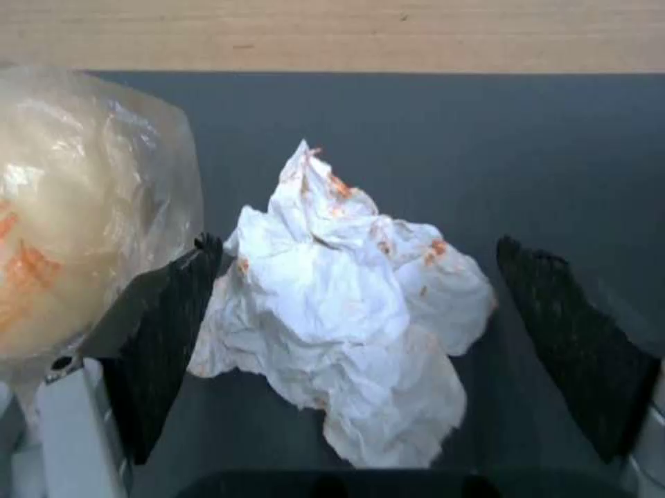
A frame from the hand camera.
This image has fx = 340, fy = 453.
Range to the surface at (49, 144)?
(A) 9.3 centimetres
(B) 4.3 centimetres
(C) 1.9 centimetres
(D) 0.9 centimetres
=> A
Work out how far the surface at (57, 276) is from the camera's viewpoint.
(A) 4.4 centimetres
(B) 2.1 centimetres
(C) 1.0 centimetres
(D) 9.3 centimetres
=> D
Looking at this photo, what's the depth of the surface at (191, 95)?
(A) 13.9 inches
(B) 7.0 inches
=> B
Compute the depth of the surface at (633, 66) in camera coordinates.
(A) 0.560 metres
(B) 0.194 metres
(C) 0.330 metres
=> B
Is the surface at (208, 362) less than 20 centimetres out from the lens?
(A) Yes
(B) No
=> A
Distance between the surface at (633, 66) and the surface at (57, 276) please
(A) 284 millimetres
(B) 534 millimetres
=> A
